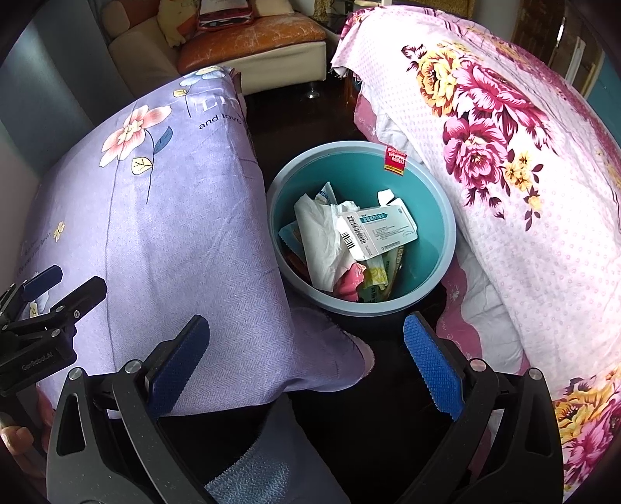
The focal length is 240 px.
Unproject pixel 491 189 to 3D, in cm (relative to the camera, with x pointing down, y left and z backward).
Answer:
(-8.4, -25.7, -25.2)

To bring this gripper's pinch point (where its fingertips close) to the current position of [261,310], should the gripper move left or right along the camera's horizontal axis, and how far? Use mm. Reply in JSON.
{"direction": "left", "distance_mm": 36}

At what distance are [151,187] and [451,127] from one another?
16.83 inches

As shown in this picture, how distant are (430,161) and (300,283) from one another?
0.328 metres

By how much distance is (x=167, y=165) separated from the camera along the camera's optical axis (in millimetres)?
250

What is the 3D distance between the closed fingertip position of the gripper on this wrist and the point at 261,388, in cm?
8.0

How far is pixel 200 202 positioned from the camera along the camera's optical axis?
0.221m

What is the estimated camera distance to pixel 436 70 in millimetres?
259

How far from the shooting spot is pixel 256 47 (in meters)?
0.676

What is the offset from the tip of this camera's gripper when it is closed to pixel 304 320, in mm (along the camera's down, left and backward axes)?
(33, 3, -97)

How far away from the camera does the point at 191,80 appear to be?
0.352 metres

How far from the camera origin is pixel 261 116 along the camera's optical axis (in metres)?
1.018

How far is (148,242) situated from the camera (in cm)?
20.8

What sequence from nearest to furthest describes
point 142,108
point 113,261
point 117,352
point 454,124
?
point 117,352 → point 113,261 → point 454,124 → point 142,108

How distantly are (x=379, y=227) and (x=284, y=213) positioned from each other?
0.124m

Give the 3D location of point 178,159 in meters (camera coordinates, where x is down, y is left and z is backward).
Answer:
(-0.111, 0.160, -0.252)

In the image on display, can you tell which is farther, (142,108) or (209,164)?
(142,108)

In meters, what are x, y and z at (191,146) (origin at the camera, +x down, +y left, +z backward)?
(-0.131, 0.148, -0.259)

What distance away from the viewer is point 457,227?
0.344m

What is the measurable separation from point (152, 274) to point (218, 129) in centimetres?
19.6

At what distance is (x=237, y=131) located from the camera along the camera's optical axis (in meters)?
0.273

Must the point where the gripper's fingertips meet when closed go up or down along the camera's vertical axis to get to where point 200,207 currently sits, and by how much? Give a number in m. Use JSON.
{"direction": "up", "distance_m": 0.077}

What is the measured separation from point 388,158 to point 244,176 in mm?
202

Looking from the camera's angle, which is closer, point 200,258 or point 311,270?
point 200,258

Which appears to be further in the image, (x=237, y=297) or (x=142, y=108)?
(x=142, y=108)

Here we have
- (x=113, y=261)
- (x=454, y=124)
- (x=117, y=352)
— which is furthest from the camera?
(x=454, y=124)

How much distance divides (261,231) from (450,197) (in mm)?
306
